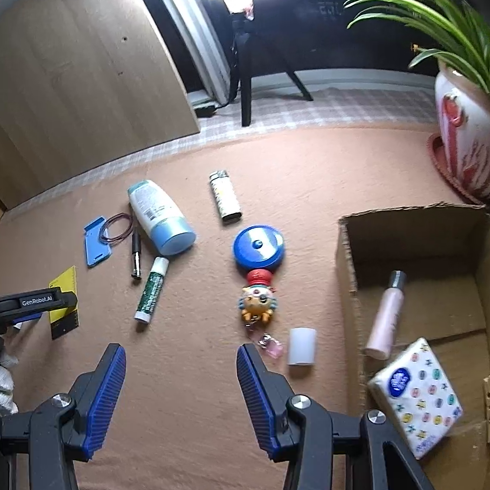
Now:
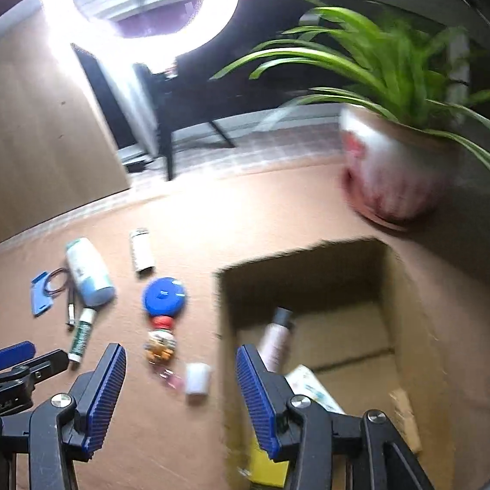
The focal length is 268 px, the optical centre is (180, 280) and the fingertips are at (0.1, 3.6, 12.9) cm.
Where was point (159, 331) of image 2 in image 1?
[256, 287]
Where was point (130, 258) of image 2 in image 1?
[210, 203]
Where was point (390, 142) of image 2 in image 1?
[487, 115]
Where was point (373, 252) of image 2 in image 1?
[477, 223]
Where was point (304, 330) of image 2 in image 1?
[415, 298]
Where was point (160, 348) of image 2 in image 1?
[259, 307]
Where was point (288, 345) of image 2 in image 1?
[403, 314]
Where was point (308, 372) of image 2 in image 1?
[426, 345]
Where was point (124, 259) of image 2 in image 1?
[203, 204]
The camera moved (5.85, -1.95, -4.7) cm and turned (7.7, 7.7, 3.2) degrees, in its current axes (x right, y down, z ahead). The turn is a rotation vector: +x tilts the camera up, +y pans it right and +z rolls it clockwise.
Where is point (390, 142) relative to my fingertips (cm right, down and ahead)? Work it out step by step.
In image 1: (487, 115)
Lens distortion: too large to triangulate
Estimated depth ≈ 16.9 cm
Right of the camera ≈ 20.1 cm
Down from the camera ≈ -13.2 cm
From the fingertips = (right, down, depth) − fingertips = (20.1, -13.2, 16.9) − (0.1, 3.6, 12.9) = (20.0, -16.8, 4.0) cm
Would the fingertips close on that exact spot? no
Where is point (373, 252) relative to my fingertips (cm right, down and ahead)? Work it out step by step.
In image 1: (477, 223)
Lens distortion: too large to triangulate
Estimated depth ≈ 20.2 cm
Right of the camera ≈ 18.2 cm
Down from the camera ≈ -2.7 cm
From the fingertips = (right, down, depth) − fingertips = (18.2, -2.7, 20.2) − (0.1, 3.6, 12.9) = (18.1, -6.3, 7.3) cm
Would the fingertips close on that exact spot? no
